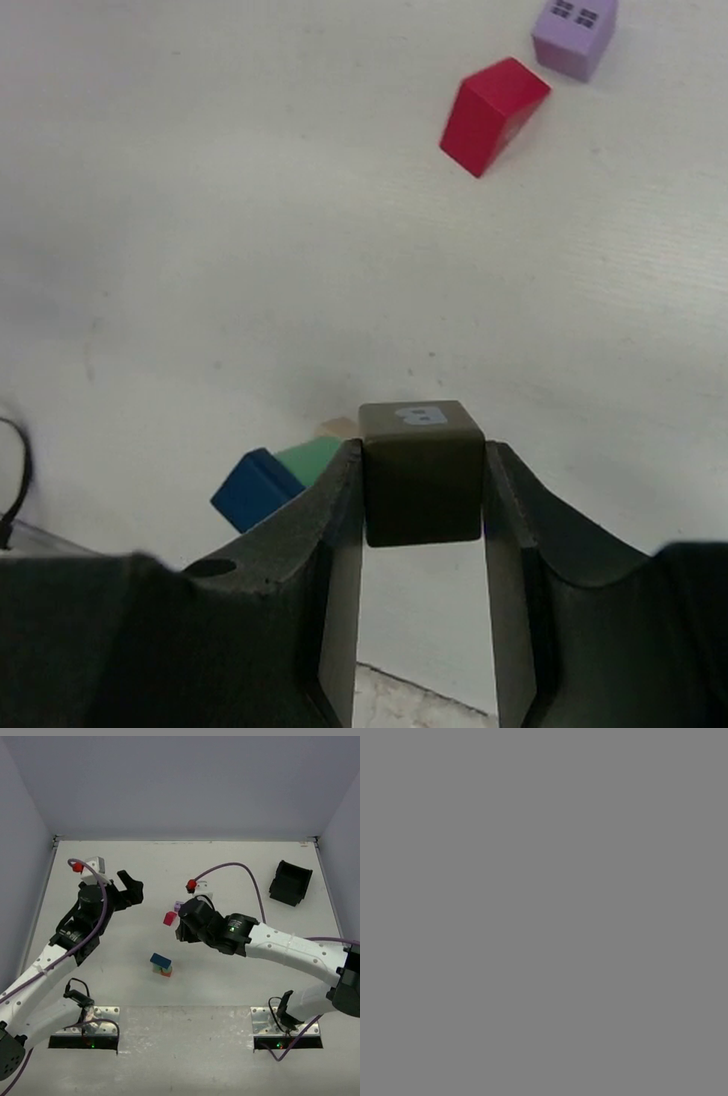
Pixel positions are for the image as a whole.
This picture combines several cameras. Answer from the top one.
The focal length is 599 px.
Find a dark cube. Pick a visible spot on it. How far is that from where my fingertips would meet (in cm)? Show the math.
Where the fingertips would meet: at (428, 445), depth: about 14.9 cm
Dark cube: at (421, 457), depth: about 14.1 cm
Ahead = object depth - fingertip depth = 14.1 - 14.9 = -0.8 cm
Right of the fingertips: about -0.2 cm
Down from the fingertips: about 0.2 cm
Straight-line distance = sqrt(ahead^2 + right^2 + down^2) = sqrt((-0.8)^2 + (-0.2)^2 + 0.2^2) = 0.8 cm
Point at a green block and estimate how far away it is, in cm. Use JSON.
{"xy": [310, 457], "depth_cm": 27.2}
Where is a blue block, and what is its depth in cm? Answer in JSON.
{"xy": [254, 488], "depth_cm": 24.0}
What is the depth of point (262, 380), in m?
0.351
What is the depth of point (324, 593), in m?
0.088
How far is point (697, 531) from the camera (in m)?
0.293
